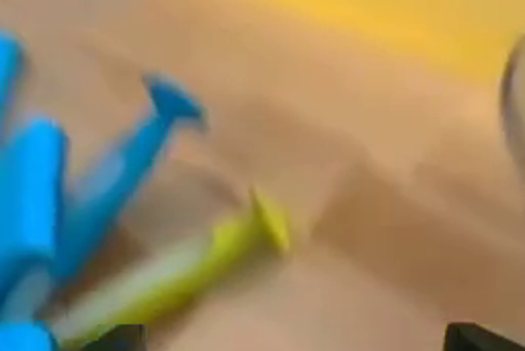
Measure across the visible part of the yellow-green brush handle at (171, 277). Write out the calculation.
True size: about 2.4 cm
Edges: (157, 254), (187, 303)
Size in pixels = sqrt((187 - 157)^2 + (303 - 254)^2) = 57 px
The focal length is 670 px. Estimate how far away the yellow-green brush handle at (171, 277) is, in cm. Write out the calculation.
Distance from the camera = focal length * true size / size in pixels = 670 * 2.4 / 57 = 28.2 cm
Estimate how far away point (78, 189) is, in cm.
30.1
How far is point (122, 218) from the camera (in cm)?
31.2
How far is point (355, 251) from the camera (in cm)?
26.7
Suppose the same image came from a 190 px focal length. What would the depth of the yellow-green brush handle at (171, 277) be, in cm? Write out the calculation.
Distance from the camera = focal length * true size / size in pixels = 190 * 2.4 / 57 = 8.0 cm
